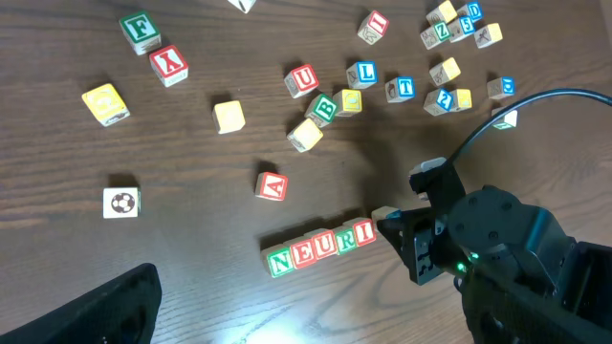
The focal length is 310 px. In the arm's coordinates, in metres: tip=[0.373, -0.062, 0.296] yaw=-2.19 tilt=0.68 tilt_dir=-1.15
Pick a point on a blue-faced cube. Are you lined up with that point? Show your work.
Blue-faced cube: pixel (400, 89)
Spot straight below the gripper: (210, 227)
Gap right in the picture ≈ 0.257 m
Gap up in the picture ≈ 0.201 m
Picture right, in the arm's axes = (cos(yaw), sin(yaw)) = (cos(-2.19), sin(-2.19)) = (-0.580, -0.814)
Picture up, in the arm's axes = (-sin(yaw), cos(yaw)) = (0.814, -0.580)
Move = gap right · picture right + gap up · picture up = 0.257 · (-0.580, -0.814) + 0.201 · (0.814, -0.580) = (0.015, -0.326) m
New position = tip + move = (0.373, -0.062) + (0.015, -0.326) = (0.388, -0.388) m
Length of the move = √(0.015² + (-0.326)²) = 0.326 m
Lined up (within 0.02 m)? 0.326 ≥ 0.02, so no
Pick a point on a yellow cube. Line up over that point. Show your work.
Yellow cube: pixel (228, 116)
Spot straight below the gripper: (210, 227)
Gap right in the picture ≈ 0.010 m
Gap up in the picture ≈ 0.130 m
Picture right, in the arm's axes = (cos(yaw), sin(yaw)) = (cos(-2.19), sin(-2.19)) = (-0.580, -0.814)
Picture up, in the arm's axes = (-sin(yaw), cos(yaw)) = (0.814, -0.580)
Move = gap right · picture right + gap up · picture up = 0.010 · (-0.580, -0.814) + 0.130 · (0.814, -0.580) = (0.100, -0.084) m
New position = tip + move = (0.373, -0.062) + (0.100, -0.084) = (0.473, -0.146) m
Length of the move = √(0.100² + (-0.084)²) = 0.131 m
Lined up before the move (within 0.02 m)? 0.131 ≥ 0.02, so no
